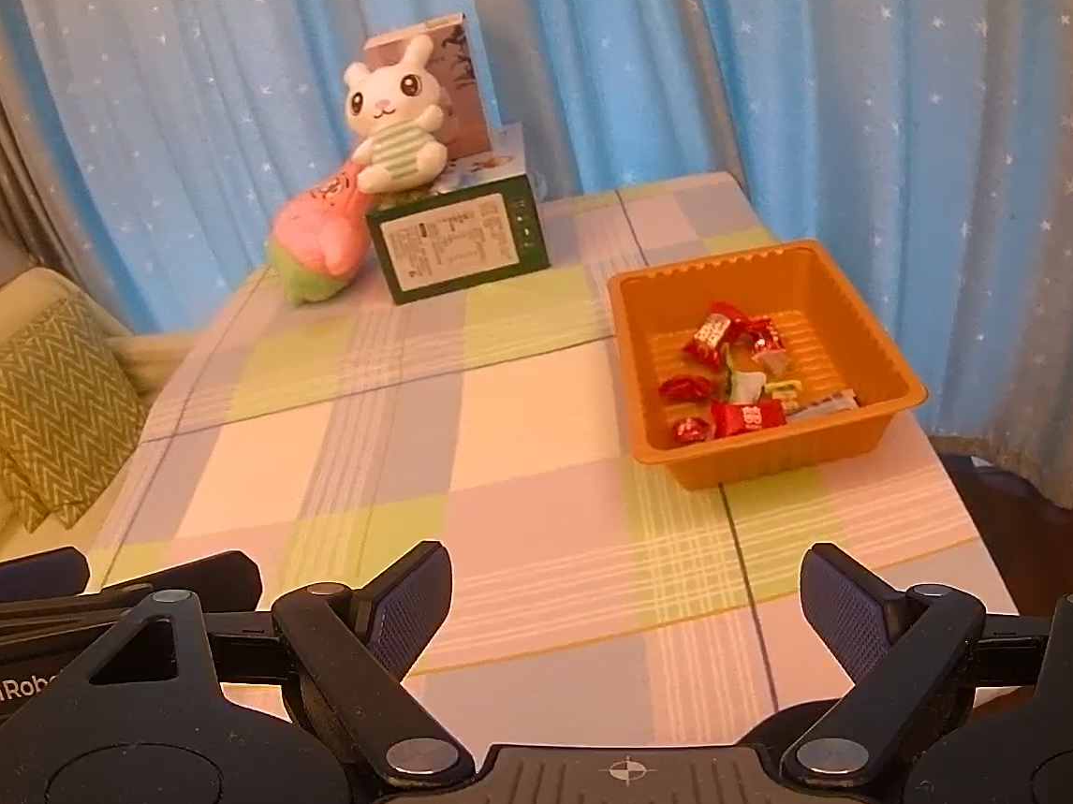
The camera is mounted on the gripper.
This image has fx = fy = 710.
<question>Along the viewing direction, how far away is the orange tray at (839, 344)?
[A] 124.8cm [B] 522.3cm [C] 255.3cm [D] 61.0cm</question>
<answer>[D]</answer>
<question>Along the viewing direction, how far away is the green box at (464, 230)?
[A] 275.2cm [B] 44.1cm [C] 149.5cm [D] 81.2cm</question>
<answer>[D]</answer>
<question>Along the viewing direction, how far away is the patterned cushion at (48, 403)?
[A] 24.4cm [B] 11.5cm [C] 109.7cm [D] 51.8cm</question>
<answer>[C]</answer>
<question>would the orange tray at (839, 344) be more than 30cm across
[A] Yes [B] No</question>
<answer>[B]</answer>
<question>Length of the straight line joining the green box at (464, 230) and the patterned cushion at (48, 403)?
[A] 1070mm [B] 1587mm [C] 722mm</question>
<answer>[A]</answer>
